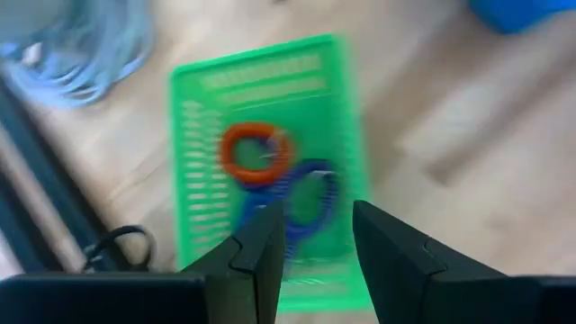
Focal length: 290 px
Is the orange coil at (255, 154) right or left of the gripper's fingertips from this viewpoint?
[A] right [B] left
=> [B]
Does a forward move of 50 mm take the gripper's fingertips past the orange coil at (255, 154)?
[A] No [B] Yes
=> [A]
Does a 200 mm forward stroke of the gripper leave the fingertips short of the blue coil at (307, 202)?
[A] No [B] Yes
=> [A]
